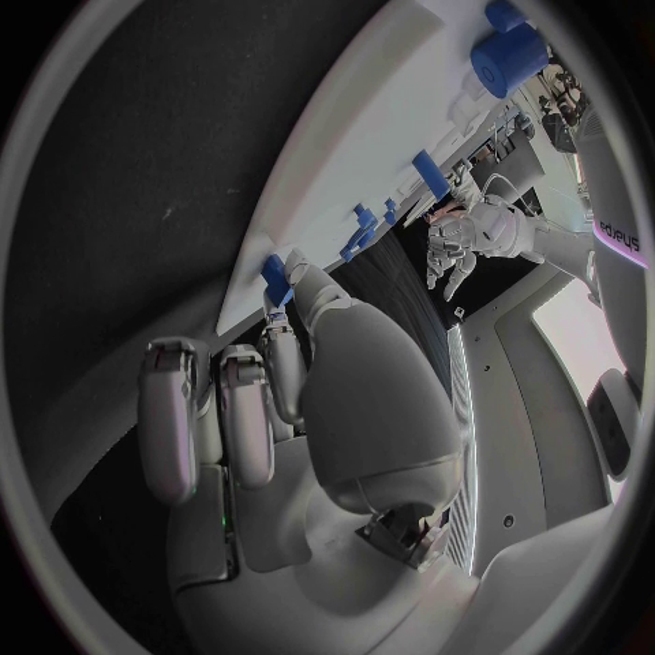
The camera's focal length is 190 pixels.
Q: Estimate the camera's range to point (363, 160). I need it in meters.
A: It's about 0.077 m away.
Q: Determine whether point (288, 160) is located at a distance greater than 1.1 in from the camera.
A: yes
